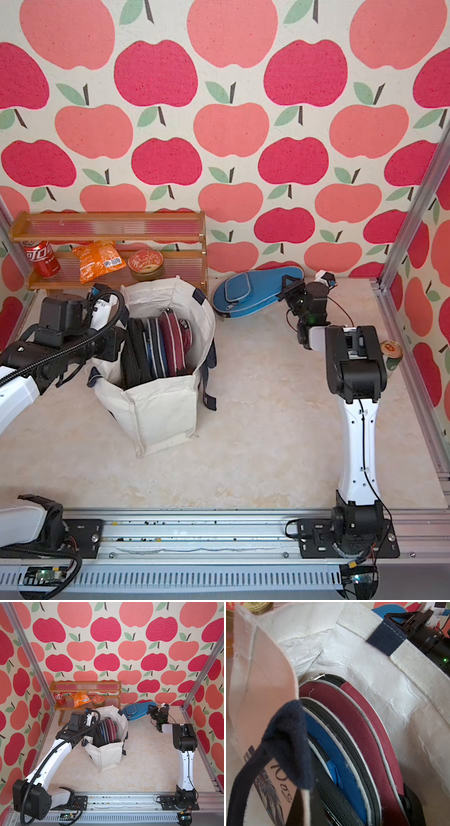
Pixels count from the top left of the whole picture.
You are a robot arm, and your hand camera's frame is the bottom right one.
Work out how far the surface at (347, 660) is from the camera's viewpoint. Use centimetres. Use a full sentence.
The surface at (347, 660) lies at roughly 19.3 centimetres from the camera.

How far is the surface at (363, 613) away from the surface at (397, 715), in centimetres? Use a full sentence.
A straight line from the surface at (363, 613) to the surface at (397, 715) would be 12.7 centimetres long.

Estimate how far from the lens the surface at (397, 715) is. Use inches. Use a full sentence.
From the viewpoint of this photo, the surface at (397, 715) is 8.3 inches away.

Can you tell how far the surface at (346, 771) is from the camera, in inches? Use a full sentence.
Measured from the camera, the surface at (346, 771) is 5.0 inches away.

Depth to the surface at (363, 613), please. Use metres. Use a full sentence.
In this image, the depth of the surface at (363, 613) is roughly 0.161 metres.

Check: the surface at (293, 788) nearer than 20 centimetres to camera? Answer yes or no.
Yes

